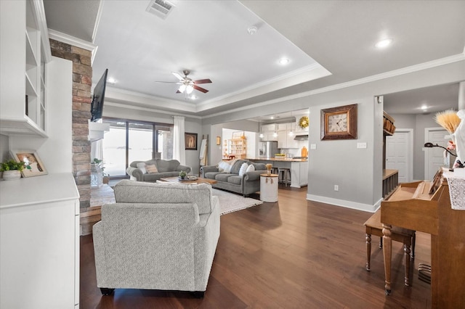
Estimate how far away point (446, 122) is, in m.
1.81
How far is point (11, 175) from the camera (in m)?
1.63
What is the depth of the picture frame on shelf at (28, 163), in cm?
192.5
